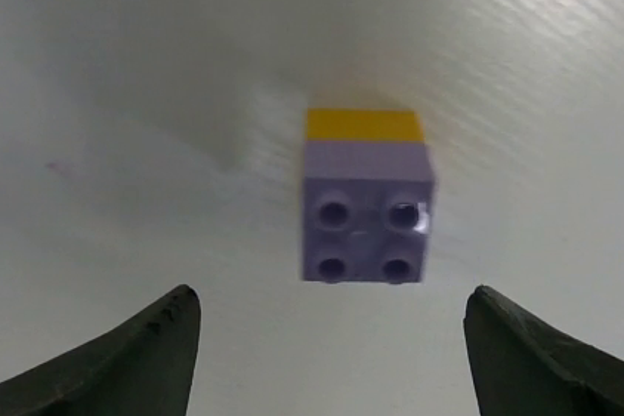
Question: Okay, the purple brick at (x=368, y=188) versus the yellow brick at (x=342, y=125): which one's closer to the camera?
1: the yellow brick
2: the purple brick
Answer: 2: the purple brick

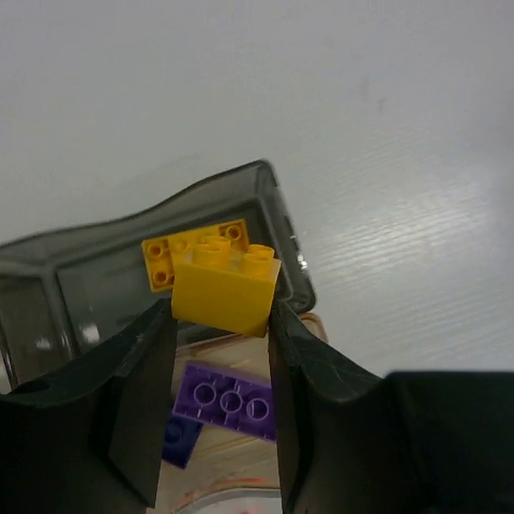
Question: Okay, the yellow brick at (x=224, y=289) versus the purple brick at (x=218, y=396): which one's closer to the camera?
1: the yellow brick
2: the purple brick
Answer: 1: the yellow brick

